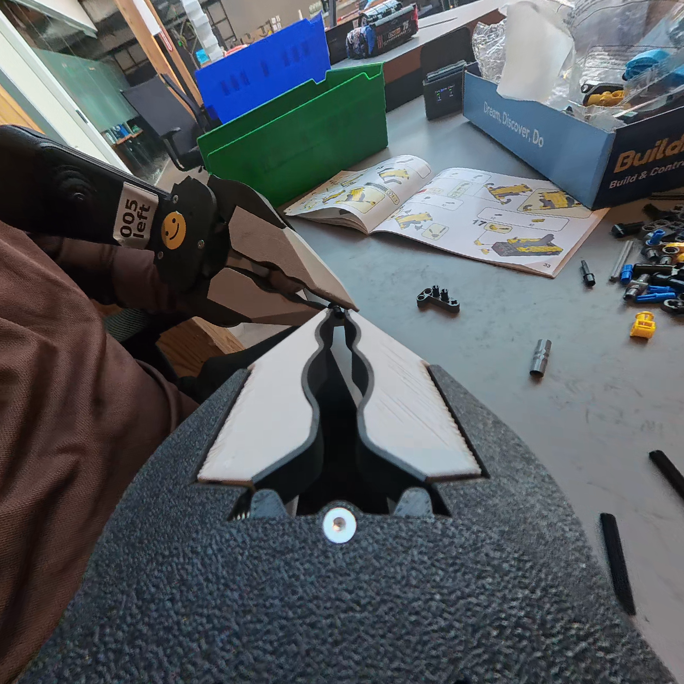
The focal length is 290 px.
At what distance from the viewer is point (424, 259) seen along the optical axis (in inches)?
10.38

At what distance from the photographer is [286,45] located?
1.896ft

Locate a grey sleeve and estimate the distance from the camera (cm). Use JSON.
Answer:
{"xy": [540, 357], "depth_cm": 16.4}

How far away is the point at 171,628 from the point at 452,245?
27.9cm

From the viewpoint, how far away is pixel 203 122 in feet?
9.13

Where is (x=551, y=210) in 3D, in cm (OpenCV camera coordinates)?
(18.1, -11.3, 24.8)

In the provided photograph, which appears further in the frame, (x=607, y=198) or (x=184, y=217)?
(x=607, y=198)

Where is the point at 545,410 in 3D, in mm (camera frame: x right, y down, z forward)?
(108, 36, 152)

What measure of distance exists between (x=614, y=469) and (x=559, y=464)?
20 mm

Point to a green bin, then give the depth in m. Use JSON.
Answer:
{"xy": [296, 144], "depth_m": 0.413}

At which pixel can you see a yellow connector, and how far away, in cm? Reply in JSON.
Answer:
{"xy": [643, 324], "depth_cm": 15.9}

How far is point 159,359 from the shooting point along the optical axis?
1.557 ft

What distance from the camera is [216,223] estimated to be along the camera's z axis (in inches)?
7.31

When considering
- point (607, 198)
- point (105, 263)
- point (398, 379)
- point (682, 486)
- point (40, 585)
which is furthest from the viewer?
point (105, 263)

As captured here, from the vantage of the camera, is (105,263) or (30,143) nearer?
(30,143)

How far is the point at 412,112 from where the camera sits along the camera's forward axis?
1.814 feet

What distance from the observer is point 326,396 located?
0.20 meters

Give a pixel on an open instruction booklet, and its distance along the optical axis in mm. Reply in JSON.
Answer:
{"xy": [444, 214], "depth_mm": 285}

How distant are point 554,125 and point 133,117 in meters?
6.76

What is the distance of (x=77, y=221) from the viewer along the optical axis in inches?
6.02
